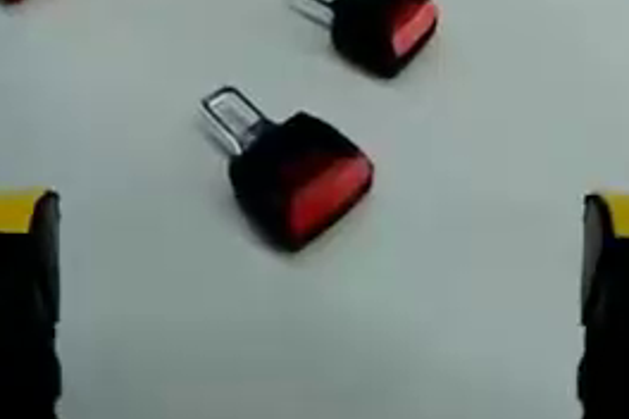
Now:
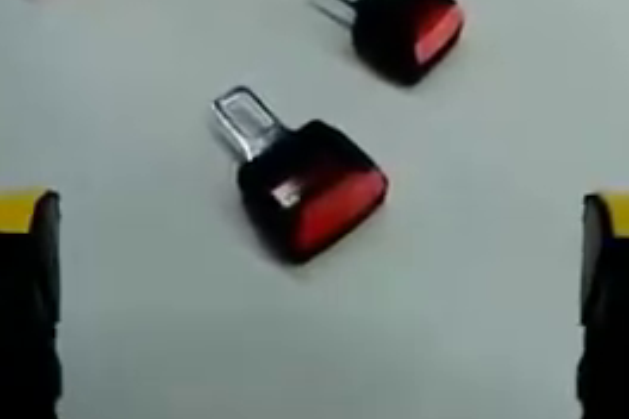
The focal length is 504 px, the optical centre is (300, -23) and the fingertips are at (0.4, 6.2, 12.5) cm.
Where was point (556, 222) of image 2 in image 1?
[540, 205]
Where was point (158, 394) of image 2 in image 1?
[161, 389]
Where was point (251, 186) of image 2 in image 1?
[241, 180]
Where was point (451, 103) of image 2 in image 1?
[430, 95]
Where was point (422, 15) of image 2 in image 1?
[398, 10]
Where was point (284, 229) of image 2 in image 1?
[276, 218]
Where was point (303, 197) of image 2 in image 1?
[292, 186]
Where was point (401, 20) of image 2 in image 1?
[377, 16]
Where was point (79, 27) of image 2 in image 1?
[65, 40]
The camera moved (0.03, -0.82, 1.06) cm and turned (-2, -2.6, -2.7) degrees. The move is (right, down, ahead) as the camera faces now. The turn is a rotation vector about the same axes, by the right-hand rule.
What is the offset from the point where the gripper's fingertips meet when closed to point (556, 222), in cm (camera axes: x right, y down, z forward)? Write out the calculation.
Match in image 1: (540, 205)
Lens distortion: too large to triangulate
Depth by eye ≈ 19.2 cm
Right of the camera ≈ 11.9 cm
Down from the camera ≈ 11.4 cm
From the fingertips = (right, down, depth) − fingertips = (11.9, 11.4, 19.2) − (0.4, 6.2, 12.5) = (11.5, 5.2, 6.7) cm
Is that point where the fingertips would close? no
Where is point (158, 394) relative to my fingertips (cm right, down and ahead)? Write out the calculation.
Match in image 1: (161, 389)
Lens distortion: too large to triangulate
Depth by eye ≈ 13.6 cm
Right of the camera ≈ -5.4 cm
Down from the camera ≈ 15.8 cm
From the fingertips = (right, down, depth) − fingertips = (-5.4, 15.8, 13.6) − (0.4, 6.2, 12.5) = (-5.8, 9.6, 1.1) cm
Is that point where the fingertips would close? no
